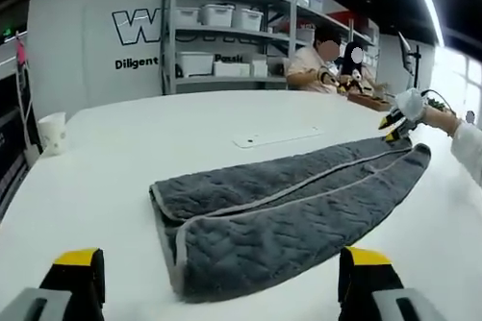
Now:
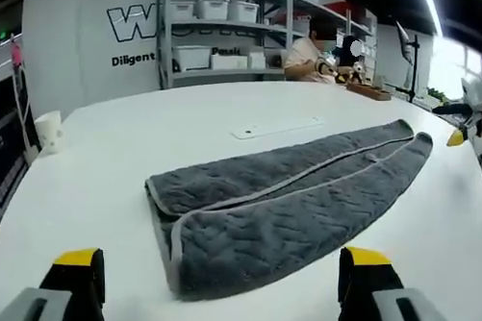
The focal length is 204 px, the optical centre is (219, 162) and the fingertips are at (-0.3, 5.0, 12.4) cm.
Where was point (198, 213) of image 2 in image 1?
[201, 219]
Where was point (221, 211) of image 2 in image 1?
[224, 218]
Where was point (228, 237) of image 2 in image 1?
[231, 243]
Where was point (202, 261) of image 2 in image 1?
[205, 266]
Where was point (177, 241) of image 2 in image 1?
[182, 246]
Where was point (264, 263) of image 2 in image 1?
[264, 268]
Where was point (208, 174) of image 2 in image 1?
[211, 181]
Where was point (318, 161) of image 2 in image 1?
[318, 172]
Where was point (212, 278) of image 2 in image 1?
[214, 282]
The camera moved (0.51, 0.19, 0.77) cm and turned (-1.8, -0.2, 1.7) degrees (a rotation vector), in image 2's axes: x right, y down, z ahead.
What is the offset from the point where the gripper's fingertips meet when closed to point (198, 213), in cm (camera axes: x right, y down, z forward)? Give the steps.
Match in image 1: (201, 219)
Lens distortion: small
With the camera's turn undone = (201, 219) rotated by (1.8, 0.2, -1.7) degrees = (203, 213)
Parallax in x = 203 - 198 = 5 px, too small to triangulate
Depth ~ 19.5 cm
Right of the camera ~ -2.1 cm
Down from the camera ~ 5.0 cm
Offset = (right, down, depth) - fingertips = (-2.1, 5.0, 19.5) - (-0.3, 5.0, 12.4) = (-1.8, 0.0, 7.1) cm
Between the fingers? no
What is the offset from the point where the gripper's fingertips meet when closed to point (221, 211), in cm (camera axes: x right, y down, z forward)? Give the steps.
Match in image 1: (224, 218)
Lens distortion: small
With the camera's turn undone = (224, 218) rotated by (1.8, 0.2, -1.7) degrees = (226, 211)
Parallax in x = 226 - 221 = 5 px, too small to triangulate
Depth ~ 20.4 cm
Right of the camera ~ 0.2 cm
Down from the camera ~ 5.1 cm
Offset = (right, down, depth) - fingertips = (0.2, 5.1, 20.4) - (-0.3, 5.0, 12.4) = (0.5, 0.1, 8.0) cm
Between the fingers? no
